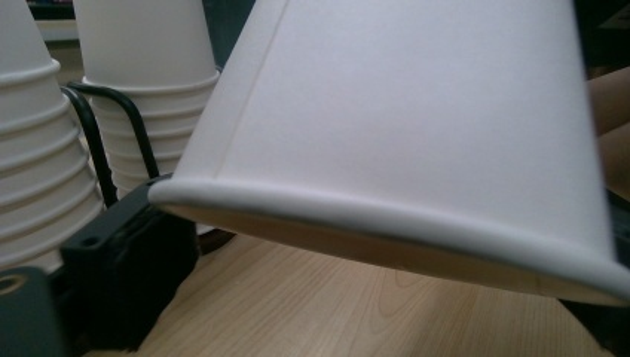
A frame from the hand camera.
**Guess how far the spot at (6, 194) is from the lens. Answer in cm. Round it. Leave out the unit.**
14

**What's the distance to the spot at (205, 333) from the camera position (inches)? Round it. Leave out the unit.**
8

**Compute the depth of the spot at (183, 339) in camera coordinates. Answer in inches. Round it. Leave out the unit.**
7

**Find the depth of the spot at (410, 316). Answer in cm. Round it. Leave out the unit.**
21

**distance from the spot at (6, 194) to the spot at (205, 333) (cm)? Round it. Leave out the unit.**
12

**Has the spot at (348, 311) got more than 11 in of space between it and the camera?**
Nope

